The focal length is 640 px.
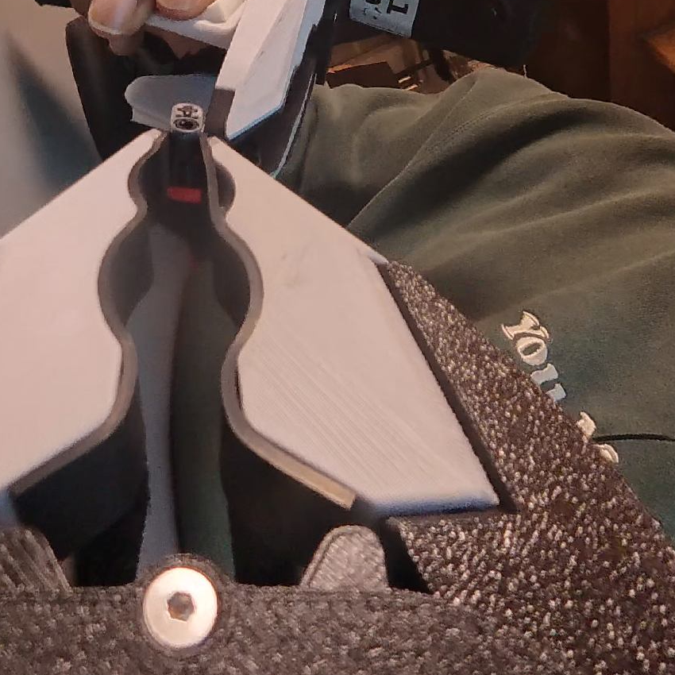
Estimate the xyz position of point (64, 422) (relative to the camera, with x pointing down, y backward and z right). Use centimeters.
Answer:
(0.9, -7.0, -3.1)

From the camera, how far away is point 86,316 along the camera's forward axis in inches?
3.22

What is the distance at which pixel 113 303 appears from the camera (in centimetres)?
8.7

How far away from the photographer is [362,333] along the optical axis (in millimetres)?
88

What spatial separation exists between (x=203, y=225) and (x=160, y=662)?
1.225 ft

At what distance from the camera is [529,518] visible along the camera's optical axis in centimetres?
7.4

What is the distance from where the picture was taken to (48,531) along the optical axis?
0.07 m

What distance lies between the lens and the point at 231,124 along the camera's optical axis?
0.480ft

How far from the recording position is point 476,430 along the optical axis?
0.264 feet

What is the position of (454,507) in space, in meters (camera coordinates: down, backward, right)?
(0.016, -0.073, 0.010)

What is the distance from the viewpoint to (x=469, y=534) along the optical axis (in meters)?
0.07

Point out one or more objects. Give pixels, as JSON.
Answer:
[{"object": "red band", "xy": [185, 197]}]
